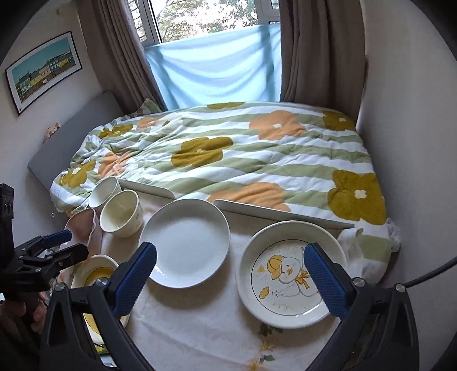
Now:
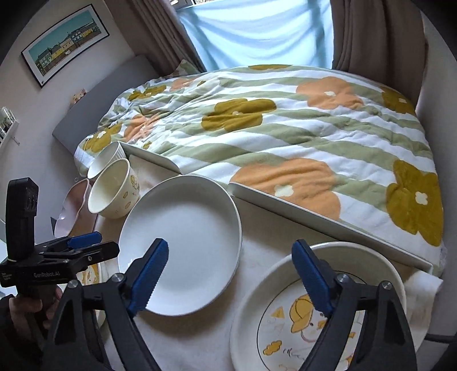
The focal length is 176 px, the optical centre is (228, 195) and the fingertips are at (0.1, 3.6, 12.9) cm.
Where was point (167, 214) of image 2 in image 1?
[172, 227]
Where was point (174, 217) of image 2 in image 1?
[178, 228]
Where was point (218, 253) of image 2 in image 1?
[215, 244]
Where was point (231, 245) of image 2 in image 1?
[223, 239]
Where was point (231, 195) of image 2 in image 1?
[219, 208]
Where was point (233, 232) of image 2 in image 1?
[224, 231]
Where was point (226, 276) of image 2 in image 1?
[222, 256]
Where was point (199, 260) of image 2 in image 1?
[202, 251]
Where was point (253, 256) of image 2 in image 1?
[237, 242]
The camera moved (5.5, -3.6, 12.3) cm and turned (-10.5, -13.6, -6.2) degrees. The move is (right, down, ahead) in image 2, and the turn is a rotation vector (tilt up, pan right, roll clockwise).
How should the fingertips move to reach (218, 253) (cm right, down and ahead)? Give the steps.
In image 1: (215, 244)
Lens distortion: small
Without the rotation = (215, 244) rotated by (10.5, 13.6, 6.2) degrees = (253, 211)
Parallax in y = 211 − 253 = -42 px
Pixels from centre = 211 − 195 = 16 px
Depth = (focal length × move down − pixels from centre × move ahead) / parallax = (176 × (-3.6) − 16 × 12.3) / (-42) = (-633.6 − 196.8) / (-42) = -830.4 / (-42) = 19.8 cm
Right of the camera ≈ -1.2 cm
Down from the camera ≈ 6.8 cm
Offset = (right, down, depth) − fingertips = (-1.2, 6.8, 19.8) − (0.1, 3.6, 12.9) = (-1.3, 3.2, 6.9) cm
Between the fingers? no
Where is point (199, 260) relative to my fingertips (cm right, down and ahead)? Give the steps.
In image 1: (202, 251)
Lens distortion: small
Without the rotation = (202, 251) rotated by (10.5, 13.6, 6.2) degrees = (240, 216)
Parallax in y = 216 − 260 = -44 px
Pixels from centre = 216 − 195 = 21 px
Depth = (focal length × move down − pixels from centre × move ahead) / parallax = (176 × (-3.6) − 21 × 12.3) / (-44) = (-633.6 − 258.3) / (-44) = -891.9 / (-44) = 20.3 cm
Right of the camera ≈ -3.6 cm
Down from the camera ≈ 8.1 cm
Offset = (right, down, depth) − fingertips = (-3.6, 8.1, 20.3) − (0.1, 3.6, 12.9) = (-3.7, 4.5, 7.4) cm
Between the fingers? no
